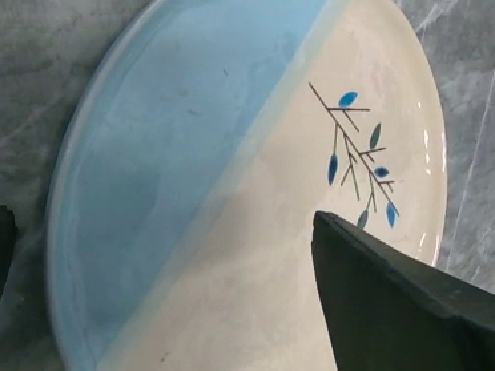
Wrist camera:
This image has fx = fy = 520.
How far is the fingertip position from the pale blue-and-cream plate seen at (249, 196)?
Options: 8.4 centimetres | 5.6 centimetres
5.6 centimetres
